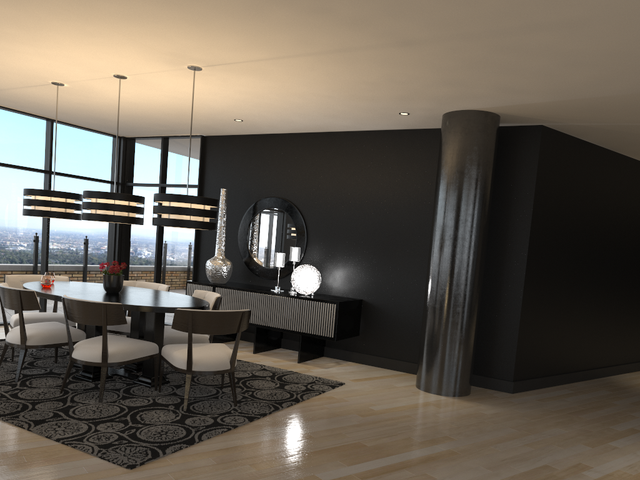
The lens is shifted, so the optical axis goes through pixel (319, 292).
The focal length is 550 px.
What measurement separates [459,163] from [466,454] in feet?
8.96

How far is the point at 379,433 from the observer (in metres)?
4.15

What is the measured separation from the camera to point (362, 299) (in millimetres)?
6535

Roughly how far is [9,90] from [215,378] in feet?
12.6

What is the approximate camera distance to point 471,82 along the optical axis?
4.34m

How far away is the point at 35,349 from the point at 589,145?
6.40m

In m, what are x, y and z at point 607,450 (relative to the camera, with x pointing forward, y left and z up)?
(4.17, -2.17, -1.20)

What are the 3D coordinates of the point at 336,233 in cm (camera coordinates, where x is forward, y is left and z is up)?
(668, -20, 72)

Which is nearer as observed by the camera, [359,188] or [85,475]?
[85,475]

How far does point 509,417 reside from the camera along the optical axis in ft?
15.9

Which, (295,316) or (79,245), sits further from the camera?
(79,245)

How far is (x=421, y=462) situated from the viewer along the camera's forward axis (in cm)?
364

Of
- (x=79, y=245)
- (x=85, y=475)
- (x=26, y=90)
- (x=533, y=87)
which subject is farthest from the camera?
(x=79, y=245)

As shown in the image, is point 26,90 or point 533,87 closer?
point 533,87

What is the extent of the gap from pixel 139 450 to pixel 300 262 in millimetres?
3874

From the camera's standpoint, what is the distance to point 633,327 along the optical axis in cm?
734

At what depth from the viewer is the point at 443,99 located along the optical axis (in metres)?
4.89

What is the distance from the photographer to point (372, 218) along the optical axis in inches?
253

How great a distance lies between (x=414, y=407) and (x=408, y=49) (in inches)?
115

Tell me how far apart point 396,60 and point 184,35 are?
1.51 meters

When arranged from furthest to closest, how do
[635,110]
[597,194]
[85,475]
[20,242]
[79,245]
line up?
[79,245] > [20,242] > [597,194] > [635,110] > [85,475]

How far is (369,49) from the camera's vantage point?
3.81m

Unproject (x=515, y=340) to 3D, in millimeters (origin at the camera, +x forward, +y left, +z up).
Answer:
(5683, -2018, -489)
